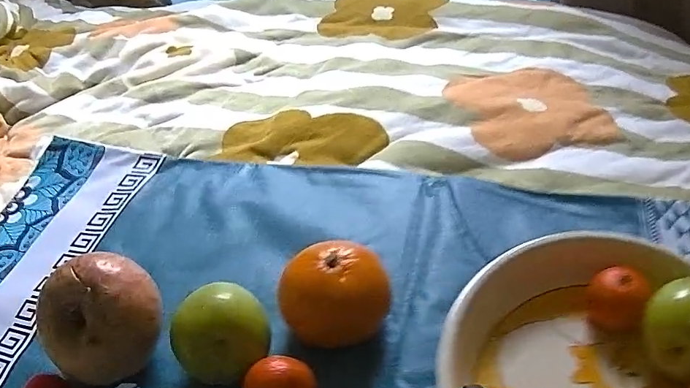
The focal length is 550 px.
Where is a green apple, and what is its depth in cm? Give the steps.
Pixel: (222, 323)
Edge pixels: (182, 366), (256, 298)
Span in pixels = √((256 − 182)² + (366 − 298)²) = 100 px
Actual span ≈ 5.3 cm
Distance from the camera = focal length × actual span / span in pixels = 550 × 5.3 / 100 = 29.1 cm
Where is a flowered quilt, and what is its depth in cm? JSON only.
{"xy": [530, 95], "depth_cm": 81.9}
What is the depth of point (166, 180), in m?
0.445
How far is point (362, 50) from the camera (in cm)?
100.5
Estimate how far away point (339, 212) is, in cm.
38.3
